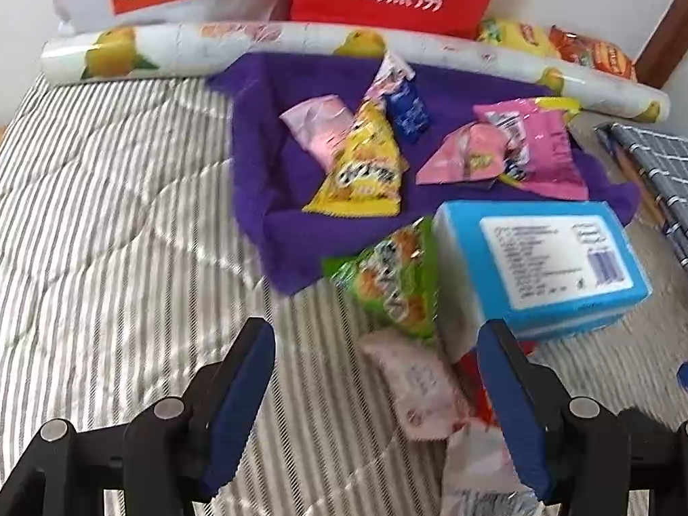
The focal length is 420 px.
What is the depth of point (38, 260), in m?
0.219
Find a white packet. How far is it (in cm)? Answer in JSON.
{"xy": [420, 382], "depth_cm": 22.1}
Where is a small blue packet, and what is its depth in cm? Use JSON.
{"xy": [406, 104], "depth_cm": 36.1}
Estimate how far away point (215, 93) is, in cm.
36.6
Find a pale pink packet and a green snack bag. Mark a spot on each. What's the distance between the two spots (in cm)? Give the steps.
Pale pink packet: pixel (316, 122), depth ≈ 33.4 cm
Green snack bag: pixel (394, 278), depth ≈ 23.5 cm
Difference in the image plane ≈ 12.8 cm
Depth difference = 33.4 - 23.5 = 9.9 cm
Distance = √(difference in the image plane² + depth difference²) = √(12.8² + 9.9²) = 16.2 cm
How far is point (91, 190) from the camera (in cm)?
26.7
